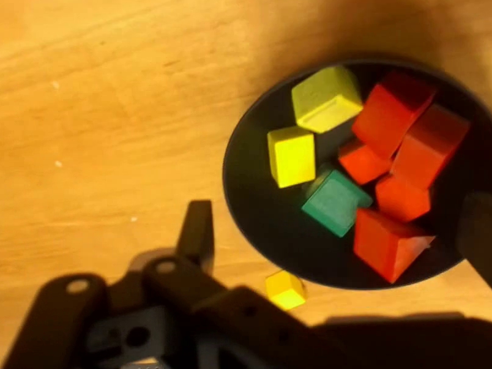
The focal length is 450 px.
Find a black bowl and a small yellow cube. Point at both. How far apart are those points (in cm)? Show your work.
Black bowl: at (287, 236), depth ≈ 31.7 cm
Small yellow cube: at (290, 141), depth ≈ 29.0 cm
Difference across the image ≈ 6.3 cm
Depth difference = 31.7 - 29.0 = 2.7 cm
Total distance = sqrt(difference across the image^2 + depth difference^2) = sqrt(6.3^2 + 2.7^2) = 6.9 cm
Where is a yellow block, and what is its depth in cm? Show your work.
Location: (325, 95)
Opposite edges: (295, 115), (356, 84)
Size in the image = sqrt((356 - 295)^2 + (115 - 84)^2) = 68 px
Actual size ≈ 4.1 cm
Distance from the camera = focal length * actual size / size in the image = 450 * 4.1 / 68 = 27.1 cm
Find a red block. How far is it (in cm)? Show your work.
Location: (402, 95)
Opposite edges: (366, 144), (414, 79)
Size in the image = sqrt((414 - 366)^2 + (144 - 79)^2) = 81 px
Actual size ≈ 4.7 cm
Distance from the camera = focal length * actual size / size in the image = 450 * 4.7 / 81 = 26.1 cm
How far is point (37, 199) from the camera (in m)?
0.402
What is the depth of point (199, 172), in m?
0.352
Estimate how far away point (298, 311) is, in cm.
42.0
